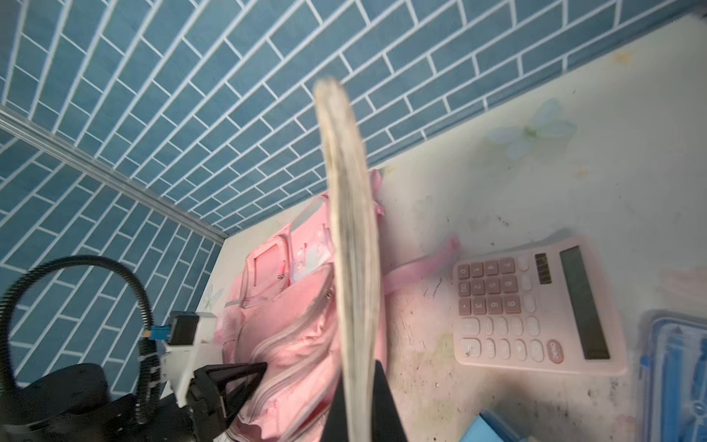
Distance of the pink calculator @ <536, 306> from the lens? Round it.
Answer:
about 26 cm
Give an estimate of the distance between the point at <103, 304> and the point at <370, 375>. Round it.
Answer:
about 87 cm
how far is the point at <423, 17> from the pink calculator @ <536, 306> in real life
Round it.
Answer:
about 41 cm
